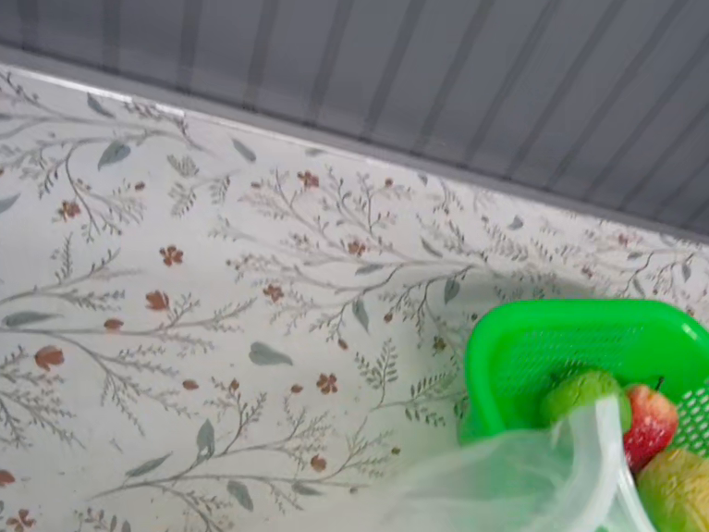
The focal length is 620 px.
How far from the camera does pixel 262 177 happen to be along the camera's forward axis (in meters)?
0.57

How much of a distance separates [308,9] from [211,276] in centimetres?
23.3

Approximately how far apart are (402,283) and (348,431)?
0.487 ft

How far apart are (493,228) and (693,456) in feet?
0.93

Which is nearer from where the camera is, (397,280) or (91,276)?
(91,276)

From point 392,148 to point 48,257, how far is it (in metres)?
0.34

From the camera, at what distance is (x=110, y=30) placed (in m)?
0.59

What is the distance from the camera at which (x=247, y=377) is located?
1.482ft

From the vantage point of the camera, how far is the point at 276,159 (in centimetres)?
58.9

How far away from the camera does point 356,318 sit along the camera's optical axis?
51.0 centimetres

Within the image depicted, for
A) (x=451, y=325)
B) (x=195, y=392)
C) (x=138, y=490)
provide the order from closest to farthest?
(x=138, y=490) → (x=195, y=392) → (x=451, y=325)

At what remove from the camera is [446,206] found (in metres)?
0.63

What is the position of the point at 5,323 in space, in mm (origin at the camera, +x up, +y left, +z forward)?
(-37, 207, 429)

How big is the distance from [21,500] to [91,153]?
0.834 feet

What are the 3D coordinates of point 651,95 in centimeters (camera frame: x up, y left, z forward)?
(16.7, -31.4, 63.7)

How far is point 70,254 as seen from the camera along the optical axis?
1.547ft

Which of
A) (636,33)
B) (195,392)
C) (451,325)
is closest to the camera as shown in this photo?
(195,392)

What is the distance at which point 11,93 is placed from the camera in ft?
1.78

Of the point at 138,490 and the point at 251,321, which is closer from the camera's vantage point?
the point at 138,490

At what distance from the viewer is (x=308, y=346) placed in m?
0.48

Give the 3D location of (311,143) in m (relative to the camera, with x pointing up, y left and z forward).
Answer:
(0.101, 0.032, 0.617)

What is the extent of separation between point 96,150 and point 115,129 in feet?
0.09
